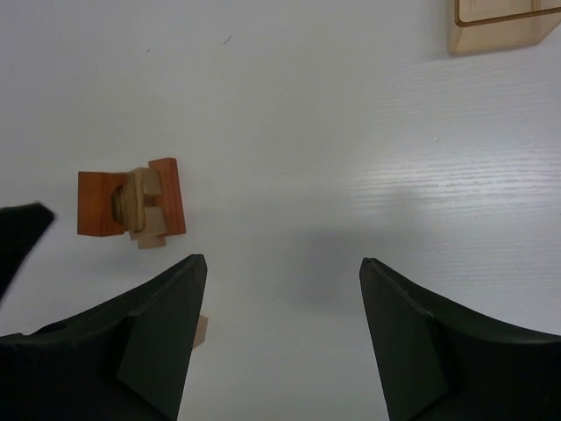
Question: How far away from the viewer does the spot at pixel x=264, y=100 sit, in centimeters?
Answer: I'd say 36.7 cm.

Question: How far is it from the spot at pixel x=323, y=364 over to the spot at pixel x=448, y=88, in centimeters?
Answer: Roughly 29.7 cm in a straight line.

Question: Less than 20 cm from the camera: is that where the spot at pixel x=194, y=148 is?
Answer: No.

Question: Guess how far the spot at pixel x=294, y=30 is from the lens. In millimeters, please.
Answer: Its depth is about 354 mm.

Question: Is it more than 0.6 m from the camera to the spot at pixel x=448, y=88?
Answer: No.

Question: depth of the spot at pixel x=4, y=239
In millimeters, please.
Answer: The spot at pixel x=4, y=239 sits about 170 mm away.

